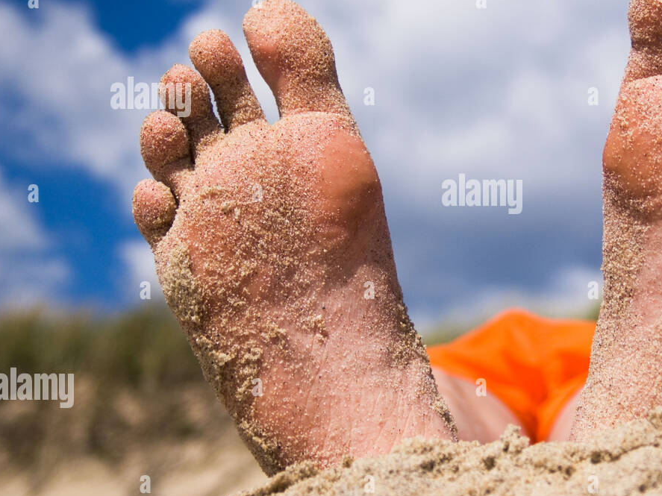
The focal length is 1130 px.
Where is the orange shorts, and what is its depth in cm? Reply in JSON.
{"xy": [523, 363], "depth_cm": 122.3}
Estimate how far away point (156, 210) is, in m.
0.925
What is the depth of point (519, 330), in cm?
125.9
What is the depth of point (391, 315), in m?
0.929
